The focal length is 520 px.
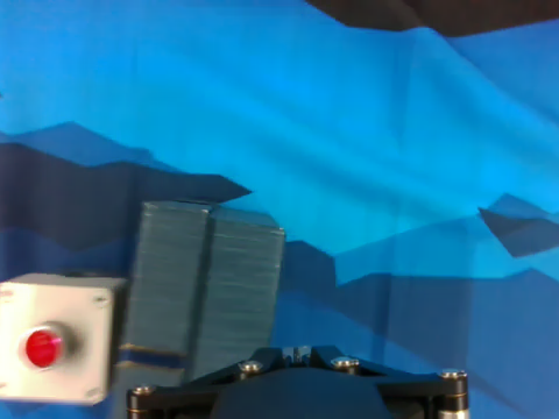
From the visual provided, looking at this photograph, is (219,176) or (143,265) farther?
(219,176)

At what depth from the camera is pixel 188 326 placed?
263mm

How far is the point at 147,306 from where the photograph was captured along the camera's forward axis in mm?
260

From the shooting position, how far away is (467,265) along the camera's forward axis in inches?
15.83

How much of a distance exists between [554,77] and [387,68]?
0.128m

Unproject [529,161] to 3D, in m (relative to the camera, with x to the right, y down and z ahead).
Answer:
(0.191, -0.037, 0.397)

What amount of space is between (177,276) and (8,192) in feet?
0.707

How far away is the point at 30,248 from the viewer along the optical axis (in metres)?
0.407

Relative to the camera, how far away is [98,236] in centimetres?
40.6

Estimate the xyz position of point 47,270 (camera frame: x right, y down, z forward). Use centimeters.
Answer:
(-17.5, 4.6, 40.7)

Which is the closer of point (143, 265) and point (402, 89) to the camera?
point (143, 265)

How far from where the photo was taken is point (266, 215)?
39.2 cm

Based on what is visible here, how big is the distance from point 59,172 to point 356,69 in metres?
0.236

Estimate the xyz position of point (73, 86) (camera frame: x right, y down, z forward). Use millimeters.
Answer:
(-153, -91, 401)

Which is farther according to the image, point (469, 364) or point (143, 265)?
point (469, 364)

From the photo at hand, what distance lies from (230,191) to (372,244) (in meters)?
0.117

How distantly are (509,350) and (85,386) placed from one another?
0.307 meters

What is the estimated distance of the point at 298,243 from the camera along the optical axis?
15.92 inches

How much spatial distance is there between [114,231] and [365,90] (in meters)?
0.218

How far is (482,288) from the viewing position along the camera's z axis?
402 mm

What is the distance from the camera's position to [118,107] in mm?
401
